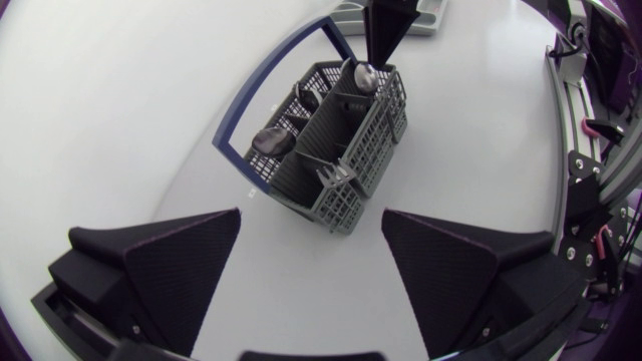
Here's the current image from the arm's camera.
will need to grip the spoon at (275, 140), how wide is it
Approximately 0.032 m.
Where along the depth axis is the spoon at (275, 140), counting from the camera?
Approximately 0.233 m.
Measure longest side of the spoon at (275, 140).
Approximately 0.047 m.
